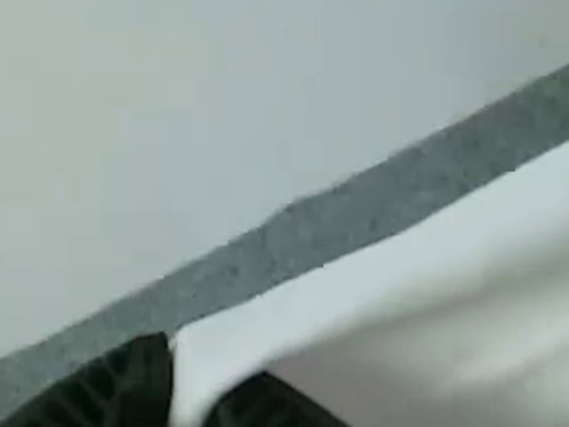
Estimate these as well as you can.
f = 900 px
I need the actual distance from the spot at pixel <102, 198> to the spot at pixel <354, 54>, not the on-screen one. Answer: 18.7 cm
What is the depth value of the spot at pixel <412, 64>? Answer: 55.9 cm
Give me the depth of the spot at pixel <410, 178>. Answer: 58.5 cm
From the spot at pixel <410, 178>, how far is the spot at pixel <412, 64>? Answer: 7.4 cm
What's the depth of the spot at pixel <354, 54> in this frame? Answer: 54.7 cm
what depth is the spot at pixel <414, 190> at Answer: 57.6 cm
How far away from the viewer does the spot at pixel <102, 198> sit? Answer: 58.5 cm
